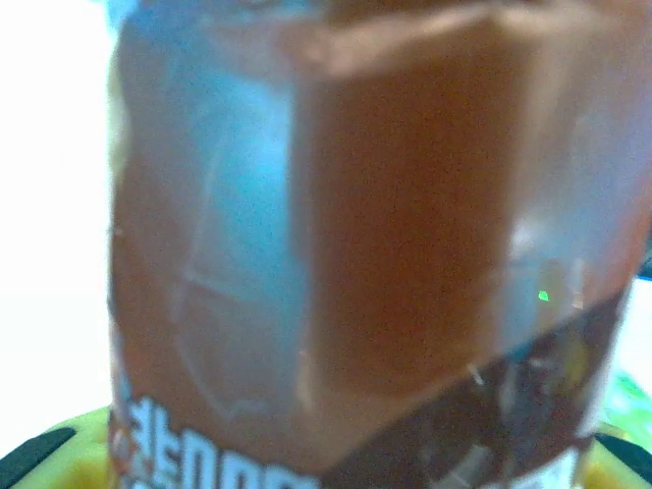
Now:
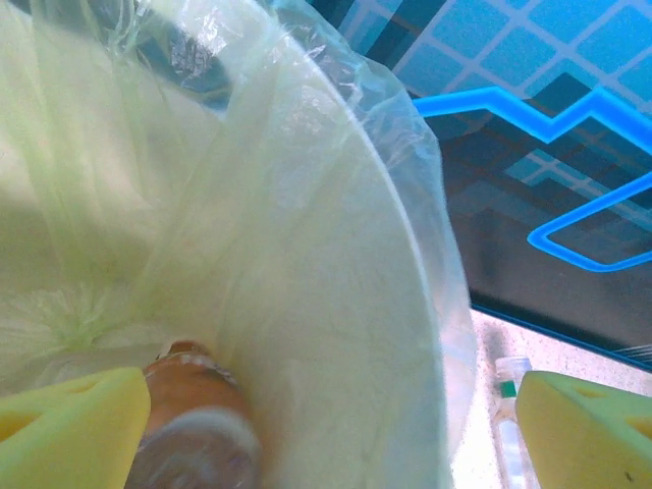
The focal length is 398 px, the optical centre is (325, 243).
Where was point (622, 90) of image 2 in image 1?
out of view
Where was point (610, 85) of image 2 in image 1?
out of view
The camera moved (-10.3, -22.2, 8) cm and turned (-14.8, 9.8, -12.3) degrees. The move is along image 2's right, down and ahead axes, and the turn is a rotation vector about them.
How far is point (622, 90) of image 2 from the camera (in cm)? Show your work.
Match in image 1: out of view, so can't triangulate
Depth ≈ 24.4 cm
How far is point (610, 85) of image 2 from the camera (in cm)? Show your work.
Match in image 1: out of view, so can't triangulate
Depth ≈ 24.3 cm
